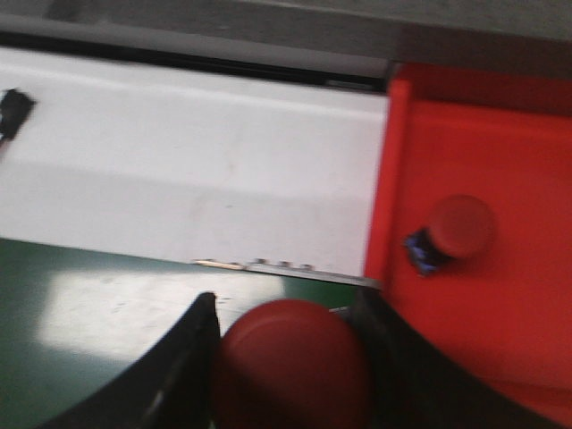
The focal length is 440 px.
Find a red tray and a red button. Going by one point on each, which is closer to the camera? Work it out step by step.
Red tray: at (487, 136), depth: about 35.7 cm
Red button: at (461, 221), depth: about 25.5 cm
Comparison: 25.5 < 35.7
Closer to the camera: red button
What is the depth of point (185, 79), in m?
0.387
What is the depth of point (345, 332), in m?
0.099
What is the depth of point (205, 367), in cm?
9.2
